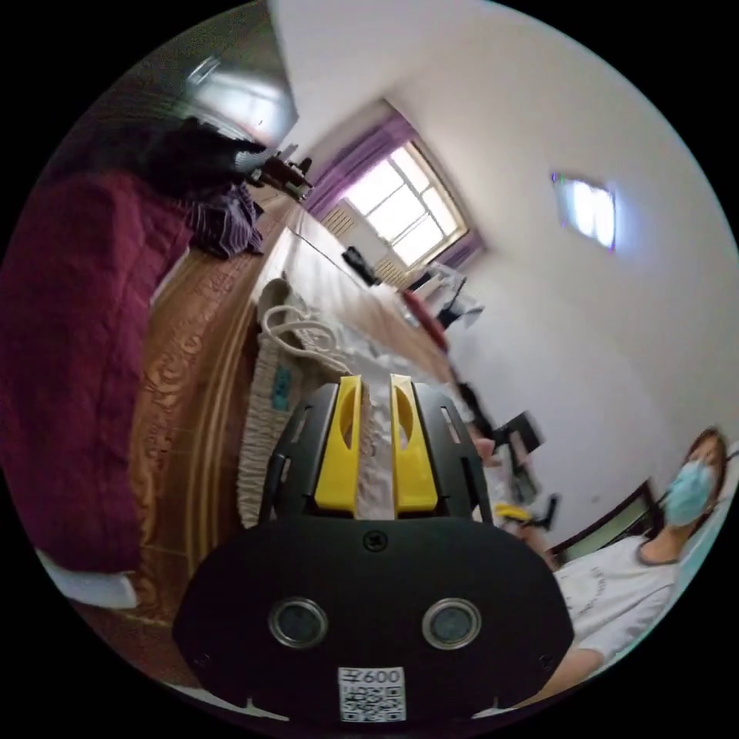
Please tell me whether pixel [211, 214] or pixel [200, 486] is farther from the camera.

pixel [211, 214]

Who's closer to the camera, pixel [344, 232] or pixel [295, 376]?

pixel [295, 376]

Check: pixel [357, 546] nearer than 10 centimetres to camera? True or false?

true

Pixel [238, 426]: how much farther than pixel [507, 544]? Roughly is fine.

15 centimetres

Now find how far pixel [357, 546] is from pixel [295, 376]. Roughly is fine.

26 centimetres

